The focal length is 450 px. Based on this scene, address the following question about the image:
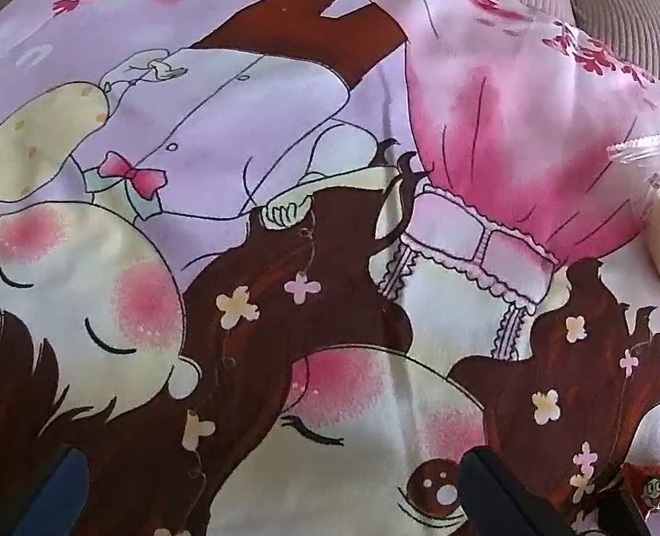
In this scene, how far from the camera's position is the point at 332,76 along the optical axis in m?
0.176

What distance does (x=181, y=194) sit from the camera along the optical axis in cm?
14.5

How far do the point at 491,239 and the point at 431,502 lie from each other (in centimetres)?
9.4

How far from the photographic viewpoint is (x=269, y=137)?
158 mm

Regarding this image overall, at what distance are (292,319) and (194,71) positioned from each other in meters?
0.116

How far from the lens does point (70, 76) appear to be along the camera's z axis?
0.169m

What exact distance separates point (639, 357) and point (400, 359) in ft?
0.342

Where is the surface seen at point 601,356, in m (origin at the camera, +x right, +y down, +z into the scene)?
(0.104, 0.029, 0.144)

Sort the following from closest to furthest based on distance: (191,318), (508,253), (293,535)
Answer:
(293,535), (191,318), (508,253)

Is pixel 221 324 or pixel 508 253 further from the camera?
pixel 508 253

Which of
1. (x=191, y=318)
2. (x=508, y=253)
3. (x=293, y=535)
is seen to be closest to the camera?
(x=293, y=535)

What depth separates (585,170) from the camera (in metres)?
0.182

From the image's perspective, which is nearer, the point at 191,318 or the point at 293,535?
the point at 293,535

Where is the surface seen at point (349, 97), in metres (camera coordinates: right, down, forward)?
(0.009, -0.070, 0.171)

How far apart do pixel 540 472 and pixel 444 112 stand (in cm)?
14.3

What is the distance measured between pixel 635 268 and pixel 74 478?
0.220 meters

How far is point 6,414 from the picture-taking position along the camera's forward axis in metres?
0.111

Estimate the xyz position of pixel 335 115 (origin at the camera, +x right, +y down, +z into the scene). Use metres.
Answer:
(0.003, -0.060, 0.166)

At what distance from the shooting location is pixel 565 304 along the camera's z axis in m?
0.151

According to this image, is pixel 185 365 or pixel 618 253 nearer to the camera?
pixel 185 365

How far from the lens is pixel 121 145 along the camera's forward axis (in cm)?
15.0

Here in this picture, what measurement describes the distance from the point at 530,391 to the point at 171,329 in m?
0.122

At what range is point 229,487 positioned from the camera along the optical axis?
0.381ft
